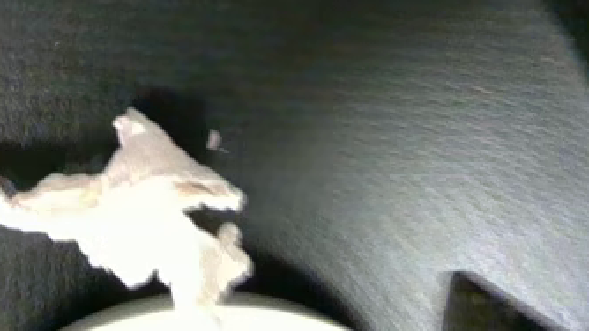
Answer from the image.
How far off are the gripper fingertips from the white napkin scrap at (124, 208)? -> About 6.5 cm.
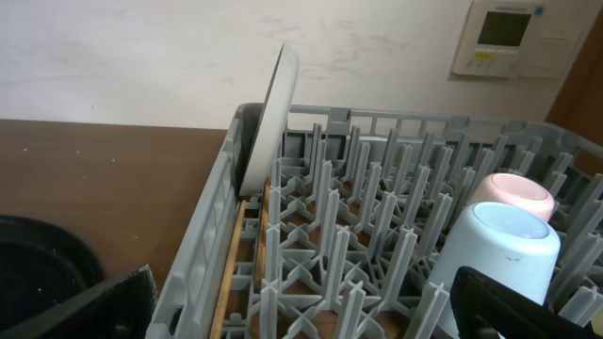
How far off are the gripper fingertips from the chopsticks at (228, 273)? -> About 20.2 cm.
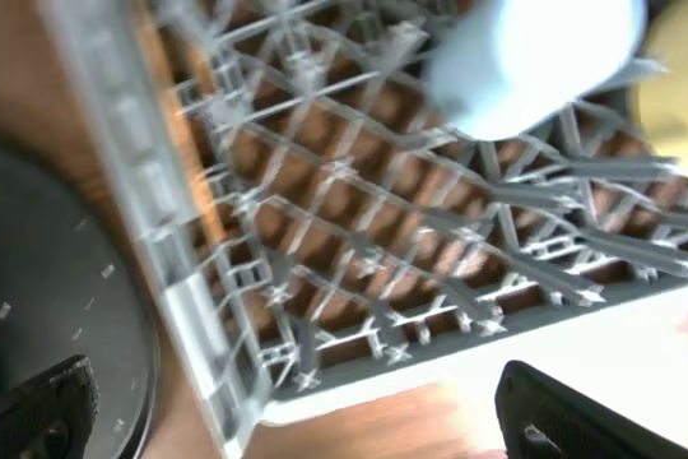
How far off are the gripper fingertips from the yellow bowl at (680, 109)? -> About 26.4 cm.
